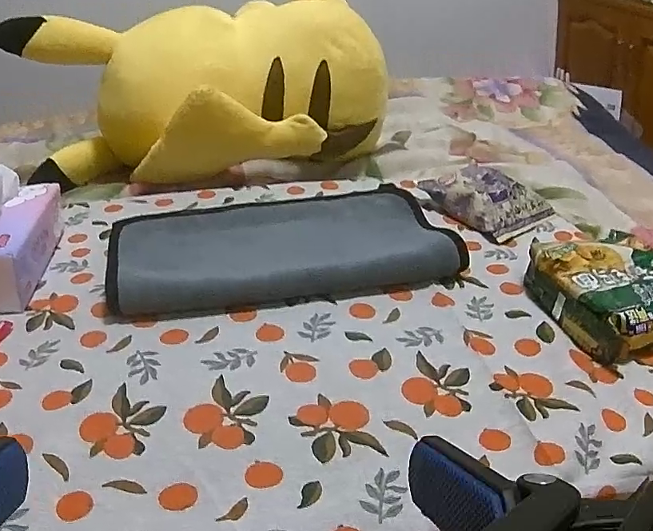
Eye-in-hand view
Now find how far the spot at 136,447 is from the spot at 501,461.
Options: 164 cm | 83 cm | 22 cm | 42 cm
22 cm
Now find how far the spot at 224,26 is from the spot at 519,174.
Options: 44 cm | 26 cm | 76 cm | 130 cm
44 cm
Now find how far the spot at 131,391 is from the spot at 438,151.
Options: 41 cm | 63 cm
63 cm
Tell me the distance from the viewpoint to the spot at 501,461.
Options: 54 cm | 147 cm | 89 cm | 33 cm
33 cm
